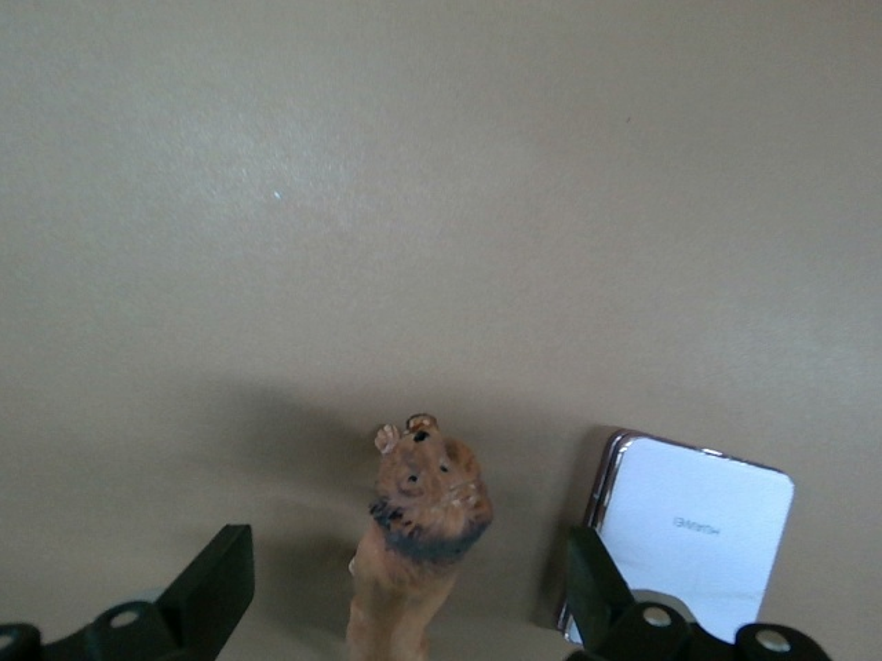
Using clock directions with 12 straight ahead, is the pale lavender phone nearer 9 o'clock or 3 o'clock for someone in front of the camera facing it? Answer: 9 o'clock
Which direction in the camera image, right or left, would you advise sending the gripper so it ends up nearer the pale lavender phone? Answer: Right
